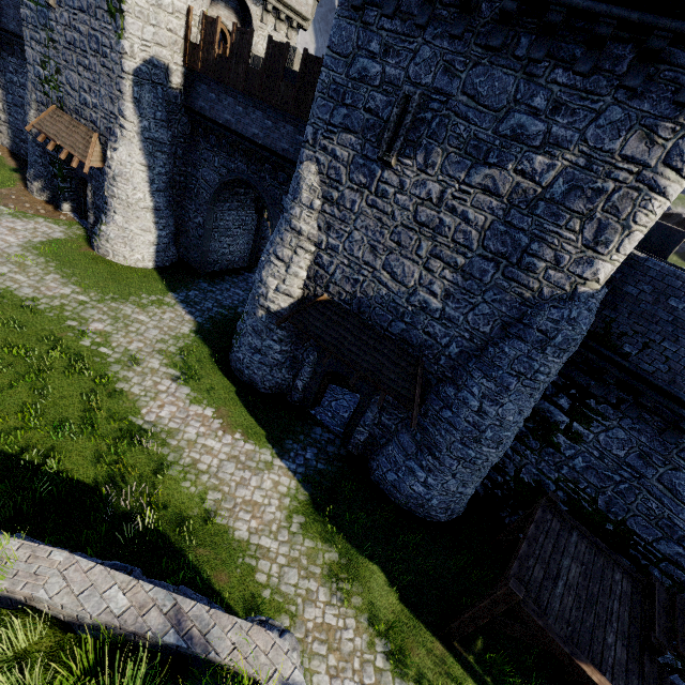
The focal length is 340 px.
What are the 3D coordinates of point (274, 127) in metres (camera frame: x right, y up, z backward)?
(-2.97, 9.38, -14.98)

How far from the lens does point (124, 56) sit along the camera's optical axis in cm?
1473

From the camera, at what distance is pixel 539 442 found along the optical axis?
467 inches

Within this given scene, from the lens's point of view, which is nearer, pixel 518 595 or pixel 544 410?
pixel 518 595

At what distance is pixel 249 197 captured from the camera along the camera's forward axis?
2080cm

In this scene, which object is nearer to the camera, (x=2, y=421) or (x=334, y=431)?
(x=2, y=421)

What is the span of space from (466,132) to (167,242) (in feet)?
58.2

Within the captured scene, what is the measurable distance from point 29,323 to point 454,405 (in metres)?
16.5

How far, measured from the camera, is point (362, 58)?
9602 millimetres

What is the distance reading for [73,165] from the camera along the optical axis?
17406mm

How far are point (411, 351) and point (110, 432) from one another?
10.3m

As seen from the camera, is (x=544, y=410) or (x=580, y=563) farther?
(x=544, y=410)

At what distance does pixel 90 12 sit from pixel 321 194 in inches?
567

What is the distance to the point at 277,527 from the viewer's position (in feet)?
34.9

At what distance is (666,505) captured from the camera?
990 cm

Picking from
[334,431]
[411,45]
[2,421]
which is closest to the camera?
[411,45]

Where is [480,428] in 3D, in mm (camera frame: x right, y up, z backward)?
(4100, -2569, -10211)

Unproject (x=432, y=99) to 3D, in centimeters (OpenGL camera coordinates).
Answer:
(237, 638, -897)

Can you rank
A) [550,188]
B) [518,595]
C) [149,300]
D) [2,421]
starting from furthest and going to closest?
[149,300] → [2,421] → [550,188] → [518,595]

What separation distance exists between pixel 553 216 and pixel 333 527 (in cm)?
1080

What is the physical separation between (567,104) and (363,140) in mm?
5183

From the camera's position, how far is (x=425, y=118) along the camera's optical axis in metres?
9.20

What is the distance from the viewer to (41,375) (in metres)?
11.9
